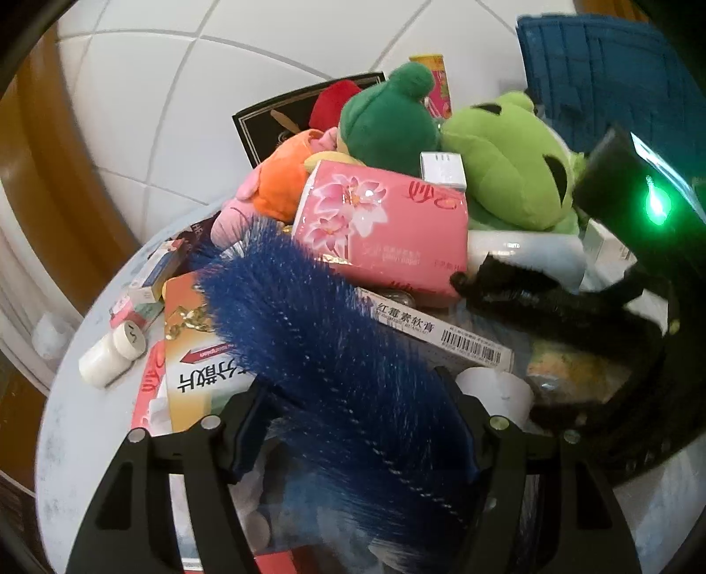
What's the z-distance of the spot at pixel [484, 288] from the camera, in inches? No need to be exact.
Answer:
about 6 inches
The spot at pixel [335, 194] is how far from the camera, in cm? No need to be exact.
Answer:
about 17 centimetres
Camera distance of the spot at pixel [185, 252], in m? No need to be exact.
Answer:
about 0.32 metres
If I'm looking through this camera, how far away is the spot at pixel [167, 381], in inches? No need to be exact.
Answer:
about 4 inches
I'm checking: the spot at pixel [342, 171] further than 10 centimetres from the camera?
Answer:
yes
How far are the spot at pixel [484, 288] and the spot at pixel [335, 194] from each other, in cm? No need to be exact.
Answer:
about 11 centimetres
